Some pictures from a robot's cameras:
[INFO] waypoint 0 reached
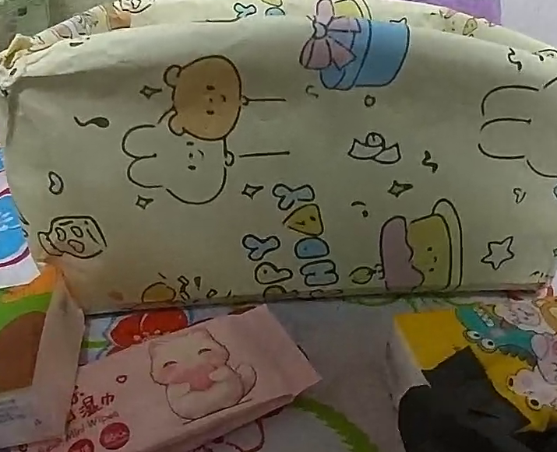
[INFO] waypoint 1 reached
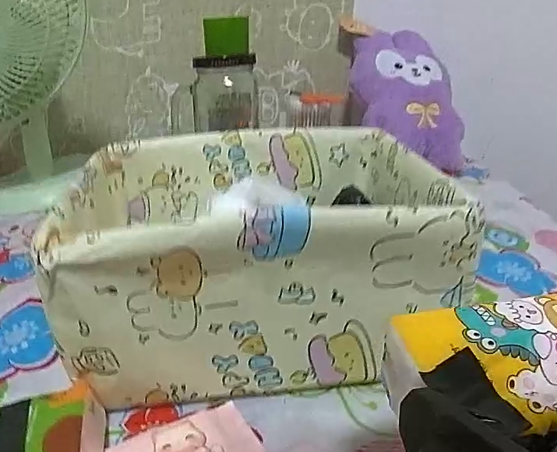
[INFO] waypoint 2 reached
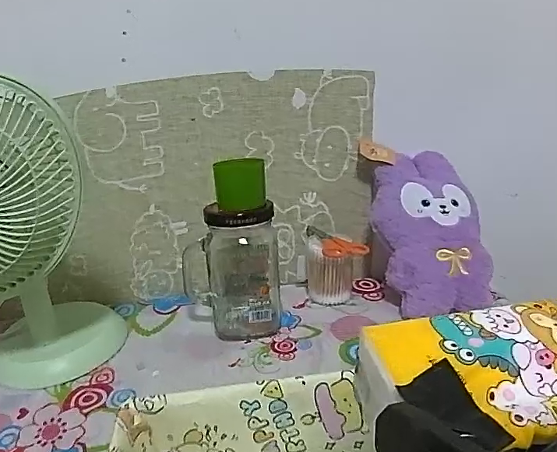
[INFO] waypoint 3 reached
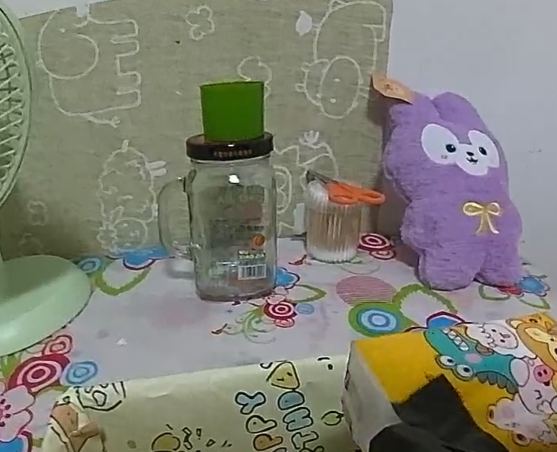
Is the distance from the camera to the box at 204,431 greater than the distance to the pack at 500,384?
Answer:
Yes.
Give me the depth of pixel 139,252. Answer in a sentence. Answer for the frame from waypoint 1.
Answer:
It's roughly 0.179 m from the lens.
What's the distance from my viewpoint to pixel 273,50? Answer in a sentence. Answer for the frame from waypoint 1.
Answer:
Its depth is about 0.658 m.
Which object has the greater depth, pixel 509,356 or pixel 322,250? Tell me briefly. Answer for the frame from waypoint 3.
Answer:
Probably pixel 322,250.
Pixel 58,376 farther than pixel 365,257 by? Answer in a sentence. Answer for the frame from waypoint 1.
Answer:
My estimate is 0.047 m.
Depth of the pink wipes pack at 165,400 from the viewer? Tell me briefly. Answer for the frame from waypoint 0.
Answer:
0.123 m, roughly.
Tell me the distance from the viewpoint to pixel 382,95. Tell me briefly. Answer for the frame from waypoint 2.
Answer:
Looks like 0.605 m.
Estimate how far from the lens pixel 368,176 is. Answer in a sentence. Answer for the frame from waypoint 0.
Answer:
The camera is 0.145 m from pixel 368,176.
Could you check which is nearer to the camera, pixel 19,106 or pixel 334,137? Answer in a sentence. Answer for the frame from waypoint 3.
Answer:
I'd say pixel 19,106.
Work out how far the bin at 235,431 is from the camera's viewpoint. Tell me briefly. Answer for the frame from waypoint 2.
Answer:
Close to 0.261 m.
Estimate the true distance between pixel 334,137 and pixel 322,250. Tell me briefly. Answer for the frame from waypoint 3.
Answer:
About 0.135 m, straight-line.
